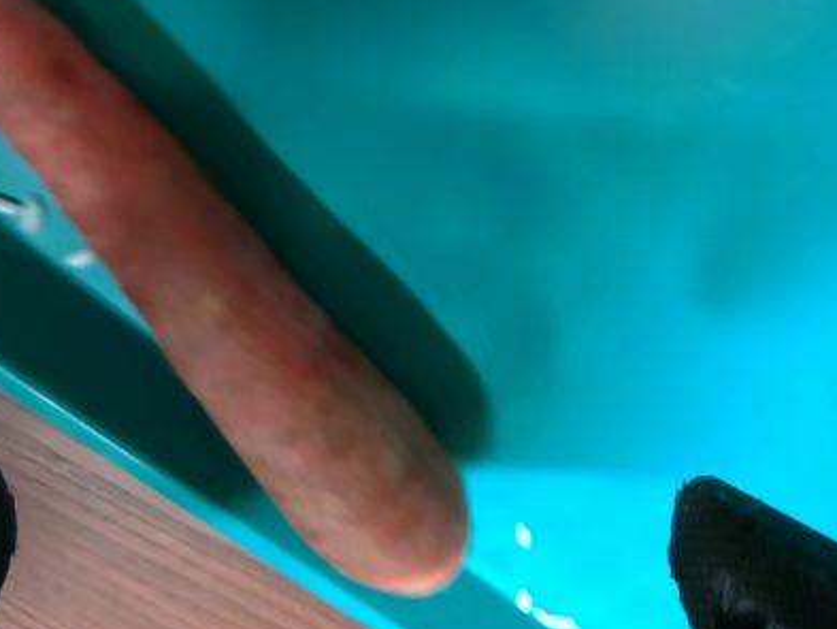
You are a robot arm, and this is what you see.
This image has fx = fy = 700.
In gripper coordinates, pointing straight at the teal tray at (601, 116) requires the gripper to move up.
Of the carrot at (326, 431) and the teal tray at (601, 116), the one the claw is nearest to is the carrot.
